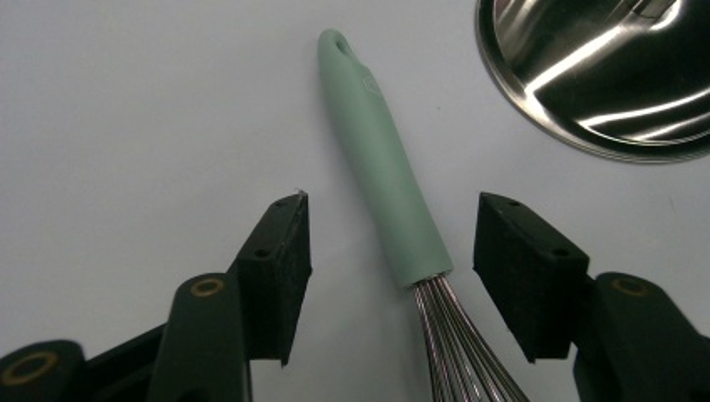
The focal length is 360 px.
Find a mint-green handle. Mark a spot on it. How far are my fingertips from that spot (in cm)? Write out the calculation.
Where the fingertips would meet: at (386, 225), depth ~ 11.4 cm
Mint-green handle: at (416, 250), depth ~ 13.0 cm
Forward = object depth - fingertip depth = 13.0 - 11.4 = 1.6 cm
Right of the fingertips ~ 1.2 cm
Down from the fingertips ~ 1.0 cm
Distance = sqrt(forward**2 + right**2 + down**2) = sqrt(1.6**2 + 1.2**2 + 1.0**2) = 2.2 cm
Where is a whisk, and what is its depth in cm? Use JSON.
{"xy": [469, 376], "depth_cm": 12.1}
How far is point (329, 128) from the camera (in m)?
0.175
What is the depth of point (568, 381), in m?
0.142
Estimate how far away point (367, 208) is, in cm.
16.3
